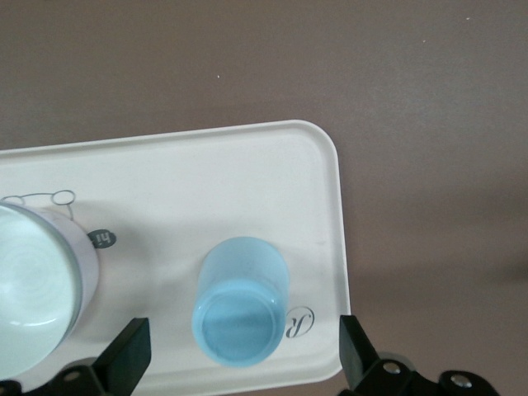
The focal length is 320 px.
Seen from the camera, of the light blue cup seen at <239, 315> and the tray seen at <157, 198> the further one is the tray.
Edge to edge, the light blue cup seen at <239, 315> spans 5 cm.
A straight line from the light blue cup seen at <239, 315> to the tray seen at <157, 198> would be 13 cm long.
